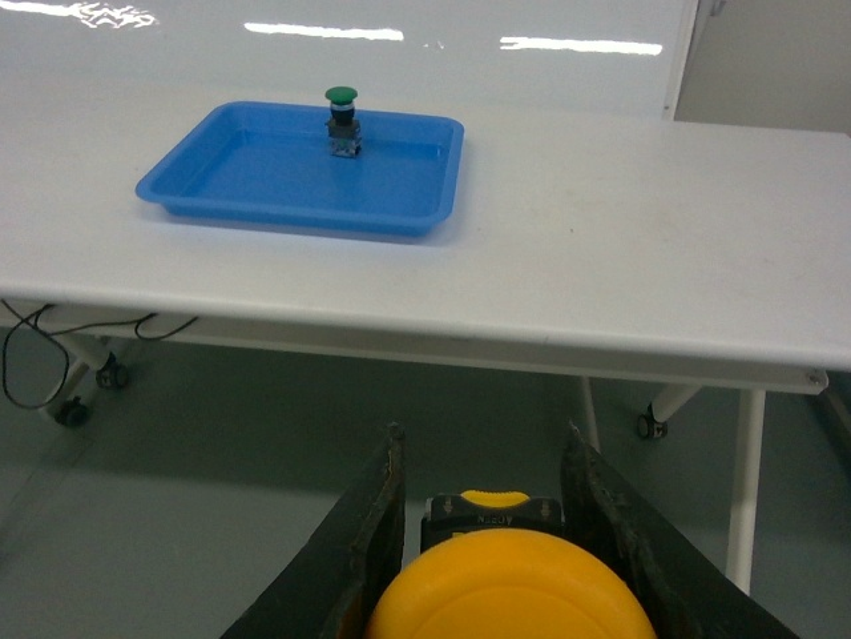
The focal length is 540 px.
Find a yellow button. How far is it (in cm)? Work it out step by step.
Position in the image: (507, 591)
Endpoints: (391, 583), (625, 583)
Apparent size = 625 - 391 = 234 px
Real size ≈ 3.1 cm
Distance = focal length · real size / apparent size = 540 · 3.1 / 234 = 7.2 cm
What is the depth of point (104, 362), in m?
1.302
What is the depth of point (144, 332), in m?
0.689
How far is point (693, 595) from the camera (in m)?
0.062
